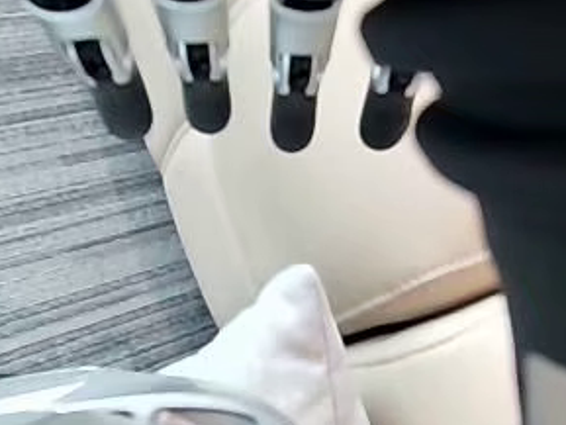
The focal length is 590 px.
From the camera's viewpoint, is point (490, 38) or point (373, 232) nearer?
point (490, 38)

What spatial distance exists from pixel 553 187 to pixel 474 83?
0.012m

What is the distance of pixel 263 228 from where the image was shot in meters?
0.359

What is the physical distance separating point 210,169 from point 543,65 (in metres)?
0.376

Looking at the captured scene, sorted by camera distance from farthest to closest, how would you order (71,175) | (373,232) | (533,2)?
(71,175) > (373,232) > (533,2)

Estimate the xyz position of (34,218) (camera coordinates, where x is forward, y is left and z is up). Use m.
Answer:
(0.586, 0.244, -0.007)

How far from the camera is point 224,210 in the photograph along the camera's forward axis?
1.367ft

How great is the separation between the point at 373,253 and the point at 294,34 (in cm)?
17.1

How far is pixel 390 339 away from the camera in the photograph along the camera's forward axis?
0.311 metres

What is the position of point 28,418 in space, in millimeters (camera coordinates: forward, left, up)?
(200, 87, -71)

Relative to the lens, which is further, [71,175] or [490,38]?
[71,175]

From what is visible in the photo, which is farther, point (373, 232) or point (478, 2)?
point (373, 232)

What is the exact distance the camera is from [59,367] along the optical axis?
55.3 centimetres

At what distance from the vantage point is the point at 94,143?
0.632m

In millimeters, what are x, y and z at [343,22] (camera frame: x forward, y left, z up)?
(316, -32, 99)

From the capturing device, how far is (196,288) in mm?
620

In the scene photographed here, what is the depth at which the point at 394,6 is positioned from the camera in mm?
59

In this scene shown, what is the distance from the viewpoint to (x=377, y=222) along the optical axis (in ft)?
0.981

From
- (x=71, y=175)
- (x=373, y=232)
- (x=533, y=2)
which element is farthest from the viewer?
(x=71, y=175)

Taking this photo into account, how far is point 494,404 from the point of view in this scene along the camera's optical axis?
0.923 ft

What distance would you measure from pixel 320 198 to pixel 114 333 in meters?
0.350

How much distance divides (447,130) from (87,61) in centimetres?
10.9
